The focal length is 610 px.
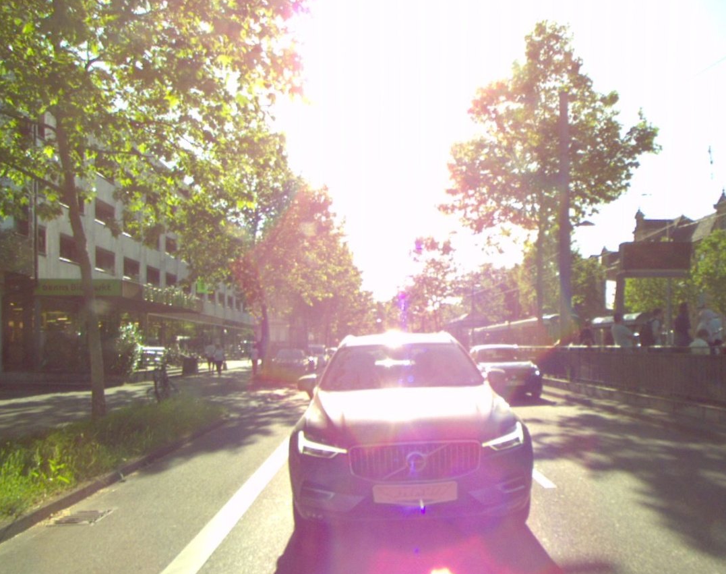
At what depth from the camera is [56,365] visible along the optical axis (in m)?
24.4

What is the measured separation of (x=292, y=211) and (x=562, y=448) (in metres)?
19.7

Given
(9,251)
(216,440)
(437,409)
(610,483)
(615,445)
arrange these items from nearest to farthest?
1. (437,409)
2. (610,483)
3. (615,445)
4. (216,440)
5. (9,251)

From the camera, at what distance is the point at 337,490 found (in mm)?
4112

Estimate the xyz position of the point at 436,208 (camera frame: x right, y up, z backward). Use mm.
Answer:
(2815, 2818, -22621)

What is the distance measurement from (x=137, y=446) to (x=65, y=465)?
1278mm

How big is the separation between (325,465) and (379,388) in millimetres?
3401

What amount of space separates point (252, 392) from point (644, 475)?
16.6 metres

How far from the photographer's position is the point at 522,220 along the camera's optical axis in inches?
832

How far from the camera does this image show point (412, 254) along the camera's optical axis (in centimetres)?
5792

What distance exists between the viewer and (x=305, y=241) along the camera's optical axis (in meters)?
29.7

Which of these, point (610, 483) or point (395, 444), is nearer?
point (395, 444)

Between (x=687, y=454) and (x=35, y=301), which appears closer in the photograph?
(x=687, y=454)

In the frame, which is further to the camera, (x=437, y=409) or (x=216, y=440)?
(x=216, y=440)

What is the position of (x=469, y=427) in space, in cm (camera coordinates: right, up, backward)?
(85, -109, -465)

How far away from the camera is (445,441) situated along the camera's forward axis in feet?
14.5

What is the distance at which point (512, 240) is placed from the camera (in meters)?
25.8

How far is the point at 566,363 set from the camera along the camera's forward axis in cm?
1676

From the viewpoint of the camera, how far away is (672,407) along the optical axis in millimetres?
10316

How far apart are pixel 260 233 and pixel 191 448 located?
17.6 m

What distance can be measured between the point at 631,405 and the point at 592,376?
107 inches

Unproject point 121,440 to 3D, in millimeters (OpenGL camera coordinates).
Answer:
(-3462, -2261, -9055)

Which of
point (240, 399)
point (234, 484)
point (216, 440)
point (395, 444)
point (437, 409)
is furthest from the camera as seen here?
point (240, 399)
